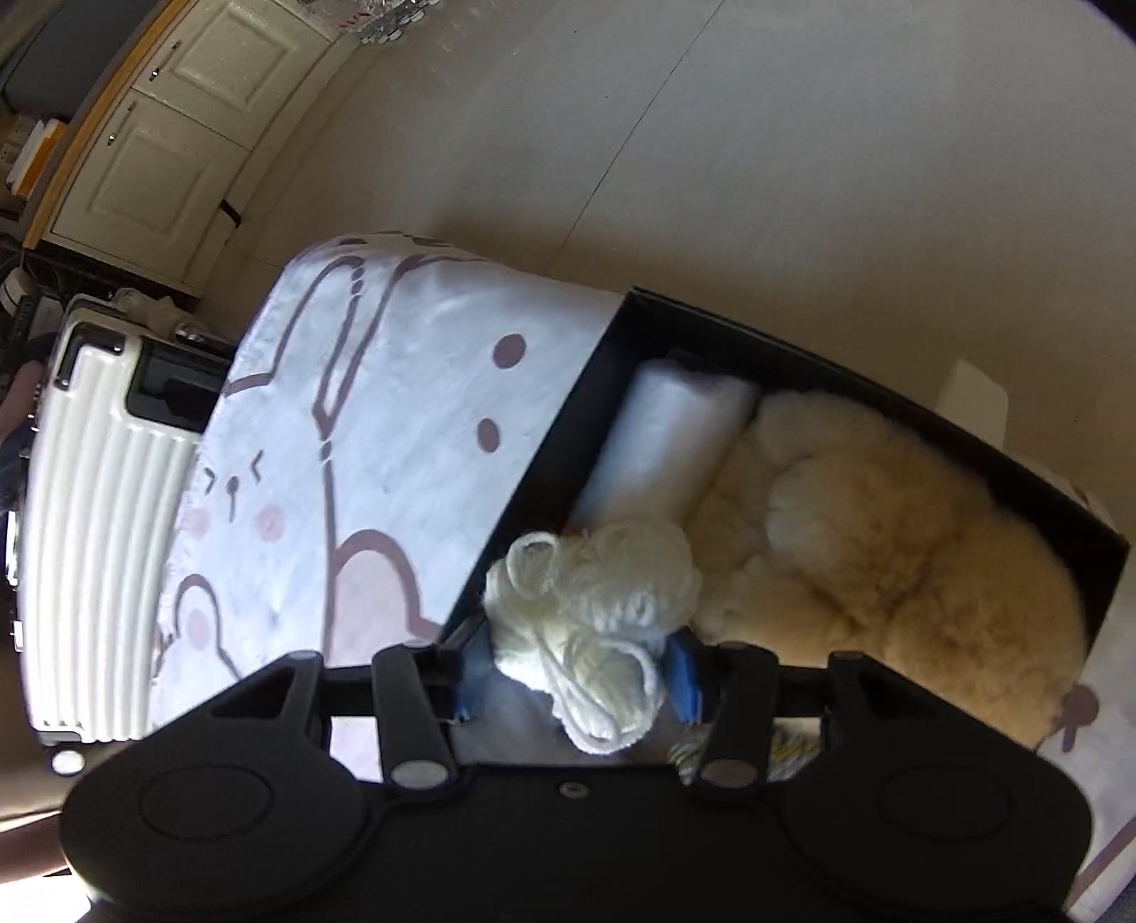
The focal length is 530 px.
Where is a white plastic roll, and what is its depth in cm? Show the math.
Pixel: (661, 441)
Opposite edges: (610, 430), (710, 477)
Size in the image = sqrt((710 - 610)^2 + (477 - 430)^2) = 110 px
Actual size: about 3.7 cm
Depth = focal length * actual size / size in the image = 530 * 3.7 / 110 = 17.8 cm
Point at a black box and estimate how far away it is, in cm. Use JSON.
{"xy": [547, 455], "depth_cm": 16.7}
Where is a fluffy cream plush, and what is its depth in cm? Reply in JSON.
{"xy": [888, 554], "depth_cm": 11.2}
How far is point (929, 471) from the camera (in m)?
0.12
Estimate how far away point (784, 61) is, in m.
0.39
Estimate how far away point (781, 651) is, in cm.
12.5
